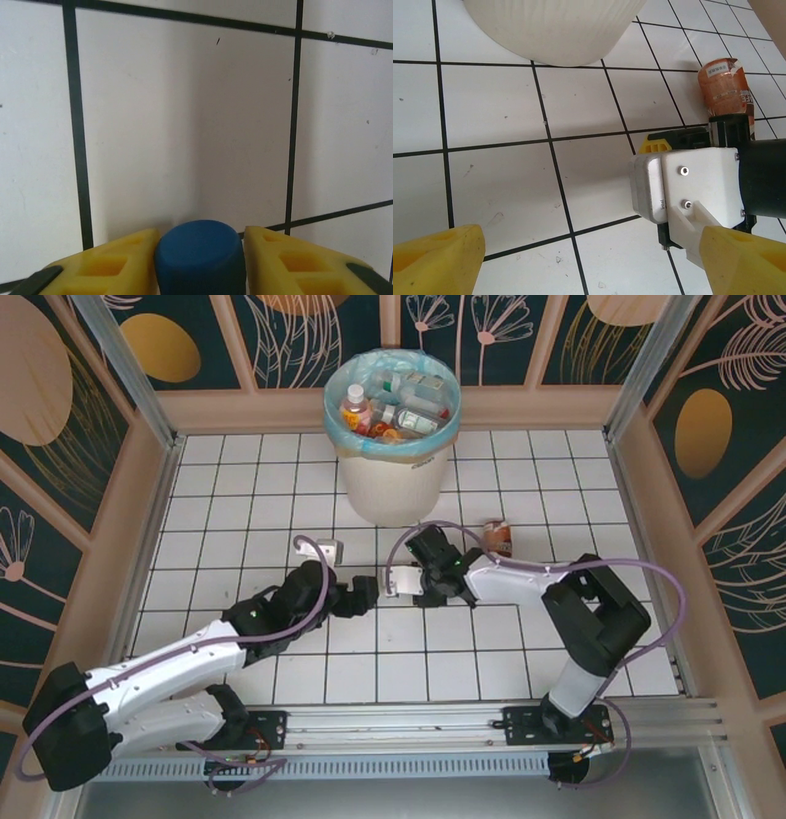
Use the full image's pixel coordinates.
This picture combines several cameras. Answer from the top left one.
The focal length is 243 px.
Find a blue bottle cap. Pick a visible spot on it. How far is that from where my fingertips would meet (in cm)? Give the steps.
Where the fingertips would meet: pixel (201, 239), depth ~ 9.3 cm
Blue bottle cap: pixel (199, 255), depth ~ 7.3 cm
Forward = object depth - fingertip depth = 7.3 - 9.3 = -2.0 cm
Right of the fingertips ~ -0.1 cm
Down from the fingertips ~ -0.3 cm
Total distance = sqrt(forward**2 + right**2 + down**2) = sqrt((-2.0)**2 + (-0.1)**2 + (-0.3)**2) = 2.0 cm
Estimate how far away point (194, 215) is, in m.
0.111
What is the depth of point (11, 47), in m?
0.077
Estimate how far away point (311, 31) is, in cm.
12.0
